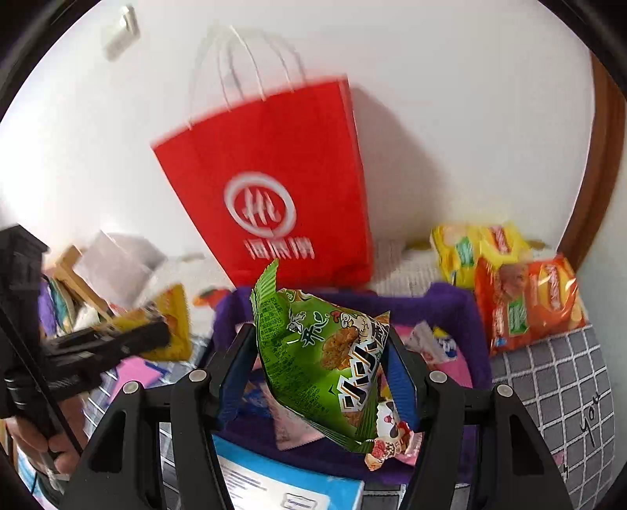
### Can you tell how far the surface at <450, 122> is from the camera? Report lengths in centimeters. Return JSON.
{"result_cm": 24.7}

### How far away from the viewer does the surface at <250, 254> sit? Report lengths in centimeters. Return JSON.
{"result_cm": 31.9}

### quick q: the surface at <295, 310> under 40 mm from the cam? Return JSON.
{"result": false}

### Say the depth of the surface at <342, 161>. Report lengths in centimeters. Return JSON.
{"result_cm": 20.8}

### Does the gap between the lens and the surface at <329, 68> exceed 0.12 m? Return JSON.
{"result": true}

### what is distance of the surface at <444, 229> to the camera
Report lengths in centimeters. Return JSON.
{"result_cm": 32.1}

